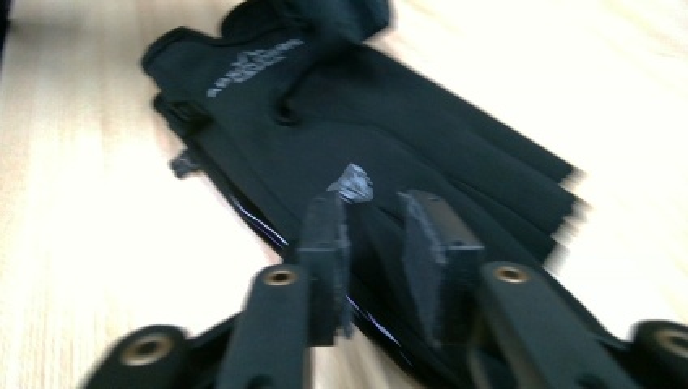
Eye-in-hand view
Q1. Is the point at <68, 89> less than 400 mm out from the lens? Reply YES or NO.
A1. YES

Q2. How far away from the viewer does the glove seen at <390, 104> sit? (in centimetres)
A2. About 17.1 cm.

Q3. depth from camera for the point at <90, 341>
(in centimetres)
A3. Around 12.6 cm.

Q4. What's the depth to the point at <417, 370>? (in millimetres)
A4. 96 mm, roughly.

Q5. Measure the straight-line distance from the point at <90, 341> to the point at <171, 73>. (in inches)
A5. Close to 5.3 in.

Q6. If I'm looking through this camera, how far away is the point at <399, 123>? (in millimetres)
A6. 164 mm.

